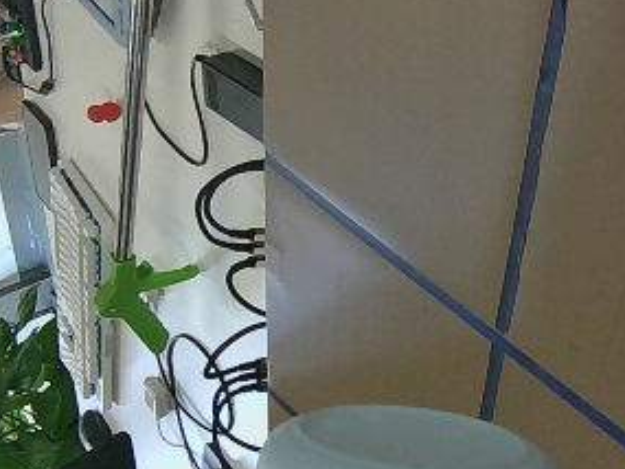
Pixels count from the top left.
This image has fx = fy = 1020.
[request] Which is nearer in depth, the surface at (608, 60) or the surface at (25, 77)?
A. the surface at (608, 60)
B. the surface at (25, 77)
[reply] A
[request] How far are the surface at (25, 77) and the surface at (444, 419) from each other?
A. 47.9 inches
B. 96.1 inches
[reply] A
[request] Judging from the image, how far is the surface at (91, 220) from the surface at (51, 3)?
A. 25.7 inches
B. 10.4 inches
C. 16.4 inches
[reply] B
